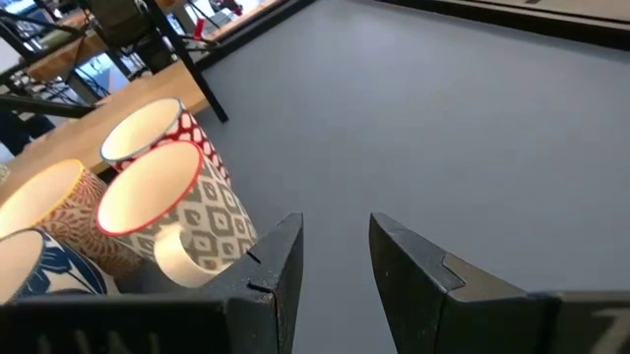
I'm trying to aim at the blue-flowered mug near 44,268 — tell me the sideways and up/down shift. Give it in millimetres. Answer in JSON. Use signs: + is right and up.
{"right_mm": -198, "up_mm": -79}
Teleop check — nudging the hand 210 millimeters forward, would it still be short of the blue-flowered mug near 44,268? Answer in JSON.
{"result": false}
Tool tip moves 200 millimeters along its heading. Still short of the yellow-rimmed patterned mug near 51,206 afterwards? Answer in JSON.
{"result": false}
